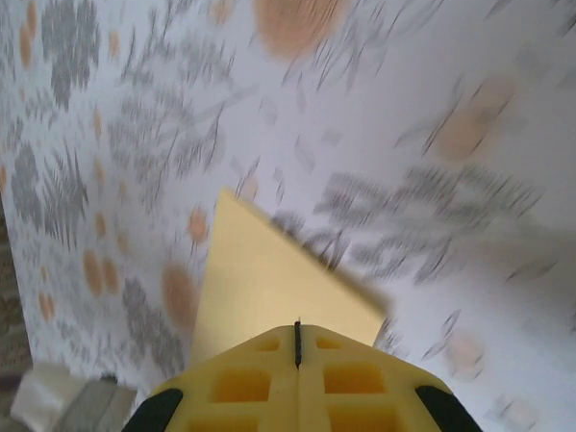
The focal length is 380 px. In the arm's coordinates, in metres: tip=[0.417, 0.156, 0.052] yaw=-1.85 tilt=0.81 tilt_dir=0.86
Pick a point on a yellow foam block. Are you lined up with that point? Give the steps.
Yellow foam block: pixel (263, 283)
Where the gripper would land if lowered straight down: (383, 296)
Gap right in the image ≈ -0.059 m
Gap up in the image ≈ -0.010 m, ignoring height (the point only appears above the landing spot because of the viewpoint)
Image right, in the arm's axes = (cos(yaw), sin(yaw)) = (cos(-1.85), sin(-1.85)) = (-0.276, -0.961)
Image up, in the arm's axes = (-sin(yaw), cos(yaw)) = (0.961, -0.276)
Move = gap right * image right + gap up * image up = -0.059 * (-0.276, -0.961) + (-0.010) * (0.961, -0.276) = (0.007, 0.059) m
Goal = tip + move = (0.417, 0.156) + (0.007, 0.059) = (0.424, 0.215) m
Distance to move = sqrt(0.007^2 + 0.059^2) = 0.059 m
Lined up (within 0.02 m)? 0.059 >= 0.02, so no
